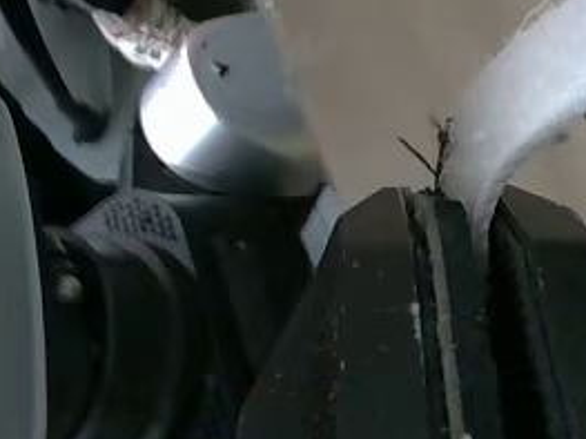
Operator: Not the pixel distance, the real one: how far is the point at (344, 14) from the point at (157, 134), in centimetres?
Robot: 19 centimetres
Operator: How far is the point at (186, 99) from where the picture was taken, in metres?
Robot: 0.35 metres
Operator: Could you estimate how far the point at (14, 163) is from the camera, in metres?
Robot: 0.23 metres
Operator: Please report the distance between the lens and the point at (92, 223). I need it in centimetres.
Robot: 33 centimetres
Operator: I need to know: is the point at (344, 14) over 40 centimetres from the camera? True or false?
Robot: false
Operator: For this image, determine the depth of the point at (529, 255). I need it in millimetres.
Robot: 71 millimetres
